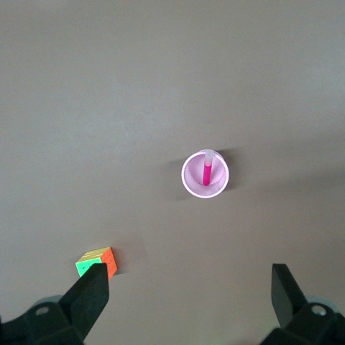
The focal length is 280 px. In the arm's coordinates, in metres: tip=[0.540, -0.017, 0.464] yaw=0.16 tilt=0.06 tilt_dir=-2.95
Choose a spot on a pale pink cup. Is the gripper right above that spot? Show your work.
Pale pink cup: at (205, 174)
Where the gripper would land: (216, 187)
Error right in the image ~ -0.021 m
Error up in the image ~ 0.027 m
Image right, in the arm's axes = (cos(yaw), sin(yaw)) = (cos(0.16), sin(0.16)) = (0.987, 0.159)
Image up, in the arm's axes = (-sin(yaw), cos(yaw)) = (-0.159, 0.987)
Move = error right * image right + error up * image up = -0.021 * (0.987, 0.159) + 0.027 * (-0.159, 0.987) = (-0.025, 0.023) m
New position = tip + move = (0.540, -0.017) + (-0.025, 0.023) = (0.515, 0.006) m
Length of the move = sqrt((-0.025)**2 + 0.023**2) = 0.034 m
Lined up (within 0.02 m)? 0.034 >= 0.02, so no
